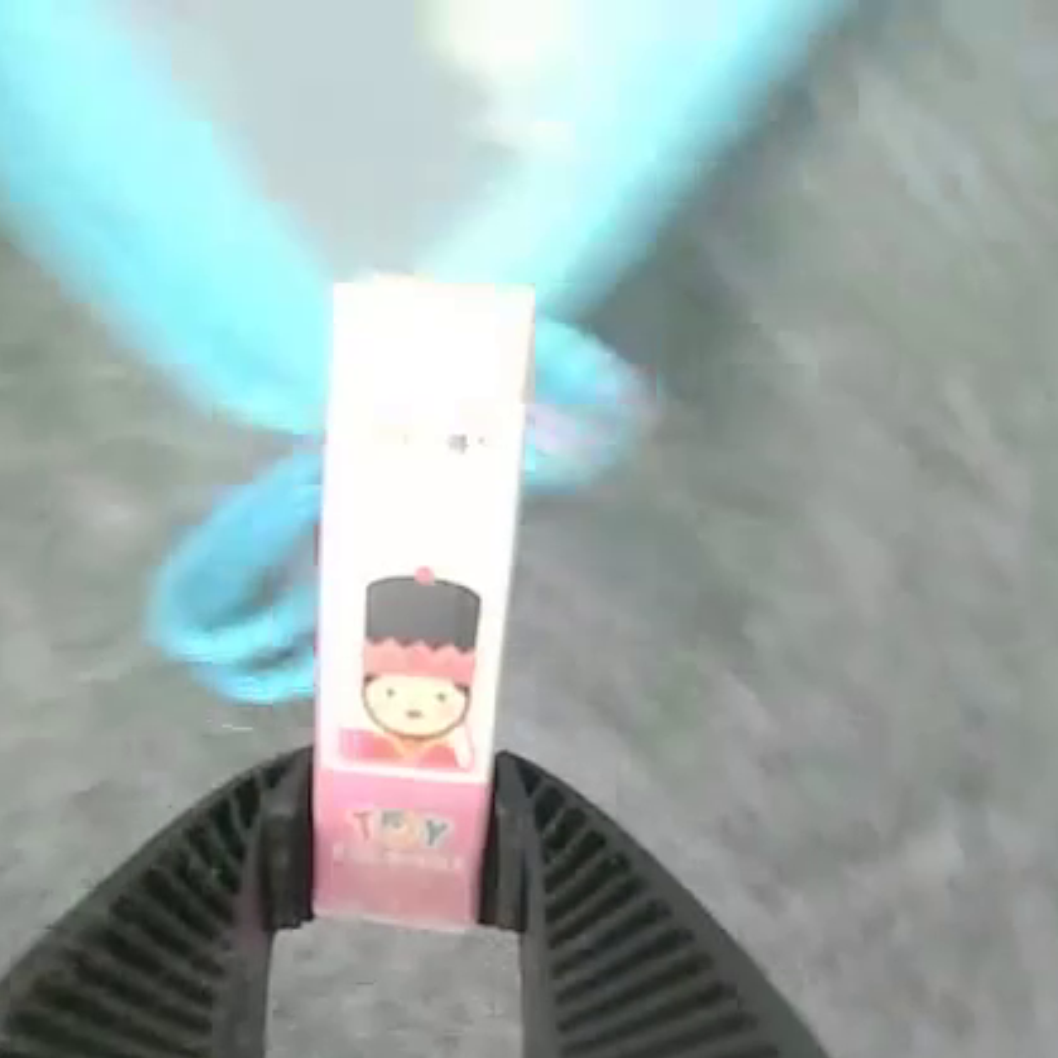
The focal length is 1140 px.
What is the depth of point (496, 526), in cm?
10.9
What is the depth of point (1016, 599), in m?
0.24
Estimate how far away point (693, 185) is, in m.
0.21
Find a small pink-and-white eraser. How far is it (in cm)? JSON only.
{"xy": [422, 559], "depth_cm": 11.0}
